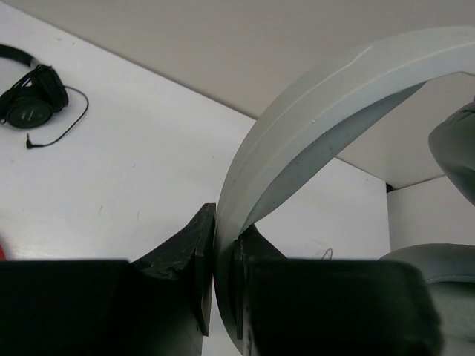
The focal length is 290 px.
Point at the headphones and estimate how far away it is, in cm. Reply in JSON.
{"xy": [37, 96], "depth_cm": 45.4}
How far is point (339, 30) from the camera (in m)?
0.479
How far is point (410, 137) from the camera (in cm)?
71.2
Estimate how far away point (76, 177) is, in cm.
50.1
